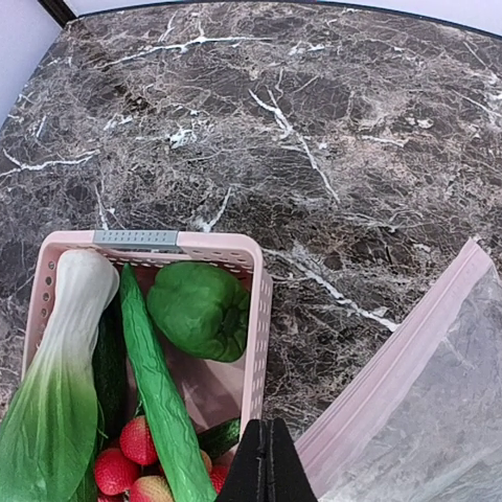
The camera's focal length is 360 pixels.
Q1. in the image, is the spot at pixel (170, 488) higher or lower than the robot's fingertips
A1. Lower.

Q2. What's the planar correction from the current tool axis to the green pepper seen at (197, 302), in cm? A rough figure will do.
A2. Left: 5 cm, down: 5 cm.

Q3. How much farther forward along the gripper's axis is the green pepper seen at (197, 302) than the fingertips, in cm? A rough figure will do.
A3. 15 cm.

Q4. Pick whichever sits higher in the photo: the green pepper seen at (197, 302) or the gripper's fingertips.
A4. The green pepper seen at (197, 302).

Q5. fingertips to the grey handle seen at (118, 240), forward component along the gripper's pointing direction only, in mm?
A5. 180 mm.

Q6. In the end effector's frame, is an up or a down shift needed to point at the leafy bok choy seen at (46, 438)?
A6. Down.

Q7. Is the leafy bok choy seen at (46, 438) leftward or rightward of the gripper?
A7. Left.

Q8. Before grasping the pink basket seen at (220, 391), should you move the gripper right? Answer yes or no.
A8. No.

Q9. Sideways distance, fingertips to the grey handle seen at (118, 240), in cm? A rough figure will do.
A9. Left: 12 cm.

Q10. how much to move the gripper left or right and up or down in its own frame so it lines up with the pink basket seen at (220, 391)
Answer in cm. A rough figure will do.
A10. Left: 4 cm, down: 15 cm.

